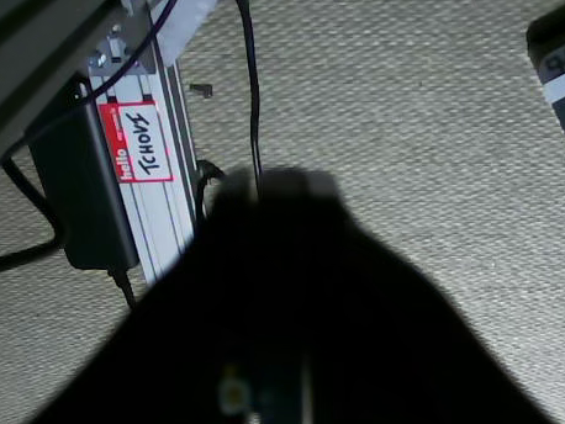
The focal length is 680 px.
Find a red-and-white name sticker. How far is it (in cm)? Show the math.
Pixel: (131, 120)
Endpoints: (128, 103), (144, 182)
Apparent size = √((144 - 128)² + (182 - 103)²) = 81 px
True size ≈ 6.7 cm
Depth = focal length × true size / apparent size = 680 × 6.7 / 81 = 56.2 cm
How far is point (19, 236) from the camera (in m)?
0.716
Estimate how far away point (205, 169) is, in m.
0.623
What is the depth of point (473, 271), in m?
0.686
